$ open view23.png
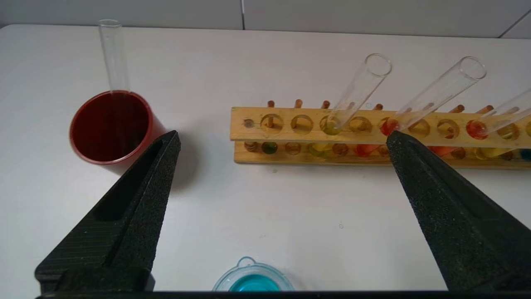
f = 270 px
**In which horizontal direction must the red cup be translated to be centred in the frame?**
right

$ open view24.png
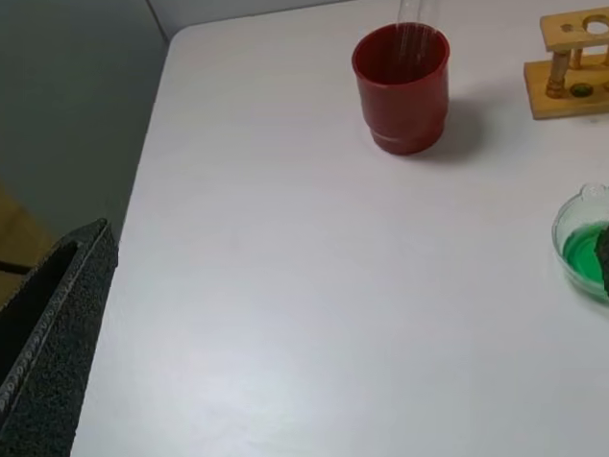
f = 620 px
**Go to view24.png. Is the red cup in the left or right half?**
right

